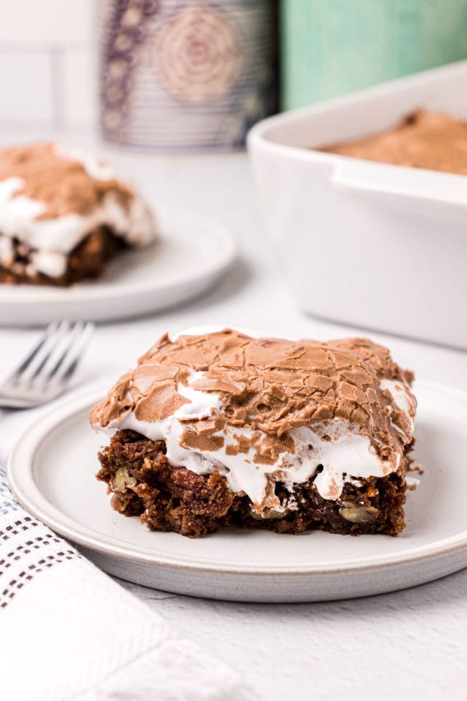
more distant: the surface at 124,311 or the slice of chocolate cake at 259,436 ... surface at 124,311
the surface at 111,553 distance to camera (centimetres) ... 35
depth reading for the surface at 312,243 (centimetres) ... 52
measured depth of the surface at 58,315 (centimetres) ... 54
